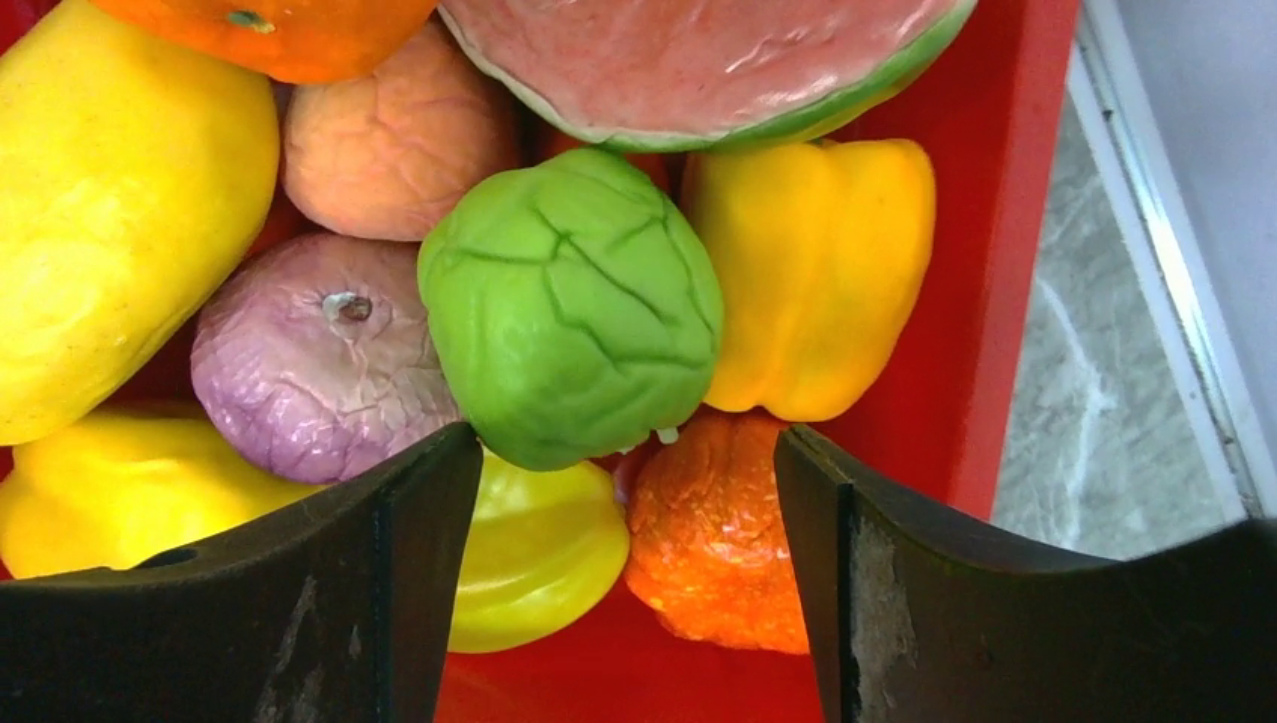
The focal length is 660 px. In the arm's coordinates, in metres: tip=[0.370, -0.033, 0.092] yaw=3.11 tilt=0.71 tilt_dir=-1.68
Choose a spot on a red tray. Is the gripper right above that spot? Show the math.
Red tray: at (609, 671)
Going straight down, the gripper lands at: (625, 440)
Error right in the image: about -0.004 m
Error up in the image: about -0.087 m
Image right, in the arm's axes = (cos(yaw), sin(yaw)) = (cos(3.11), sin(3.11)) = (-1.000, 0.032)
Image up, in the arm's axes = (-sin(yaw), cos(yaw)) = (-0.032, -1.000)
Move = error right * image right + error up * image up = -0.004 * (-1.000, 0.032) + (-0.087) * (-0.032, -1.000) = (0.007, 0.087) m
New position = tip + move = (0.370, -0.033) + (0.007, 0.087) = (0.377, 0.054) m
Distance to move = sqrt(0.007^2 + 0.087^2) = 0.087 m
Lined up (within 0.02 m)? 0.087 >= 0.02, so no
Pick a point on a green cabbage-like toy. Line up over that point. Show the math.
Green cabbage-like toy: at (565, 271)
Going straight down, the gripper lands at: (625, 440)
Error right in the image: about -0.011 m
Error up in the image: about 0.039 m
Image right, in the arm's axes = (cos(yaw), sin(yaw)) = (cos(3.11), sin(3.11)) = (-1.000, 0.032)
Image up, in the arm's axes = (-sin(yaw), cos(yaw)) = (-0.032, -1.000)
Move = error right * image right + error up * image up = -0.011 * (-1.000, 0.032) + 0.039 * (-0.032, -1.000) = (0.010, -0.039) m
New position = tip + move = (0.370, -0.033) + (0.010, -0.039) = (0.380, -0.072) m
Distance to move = sqrt(0.010^2 + (-0.039)^2) = 0.040 m
Lined up before moving (within 0.02 m)? 0.040 >= 0.02, so no
